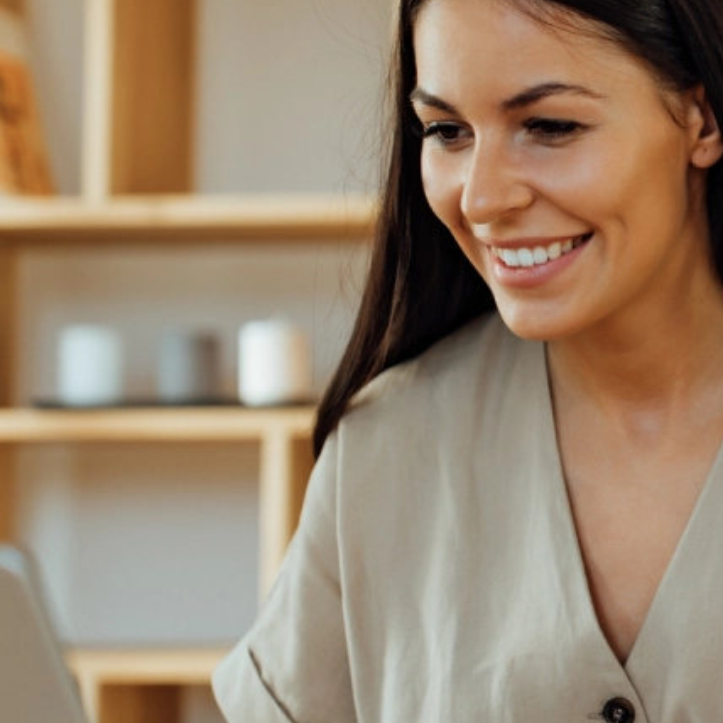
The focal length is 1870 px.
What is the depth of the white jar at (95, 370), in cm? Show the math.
Opposite edges: (91, 324), (91, 406)
Actual span ≈ 11.1 cm
Apparent span = 406 - 324 = 82 px
Distance from the camera = focal length · actual span / apparent span = 1870 · 11.1 / 82 = 253.1 cm
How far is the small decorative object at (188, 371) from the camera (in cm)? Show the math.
Opposite edges: (189, 329), (189, 403)
Actual span ≈ 10.1 cm
Apparent span = 403 - 329 = 74 px
Distance from the camera = focal length · actual span / apparent span = 1870 · 10.1 / 74 = 255.2 cm
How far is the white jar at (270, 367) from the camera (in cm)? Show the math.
Opposite edges: (275, 317), (275, 405)
Actual span ≈ 11.7 cm
Apparent span = 405 - 317 = 88 px
Distance from the camera = focal length · actual span / apparent span = 1870 · 11.7 / 88 = 248.6 cm
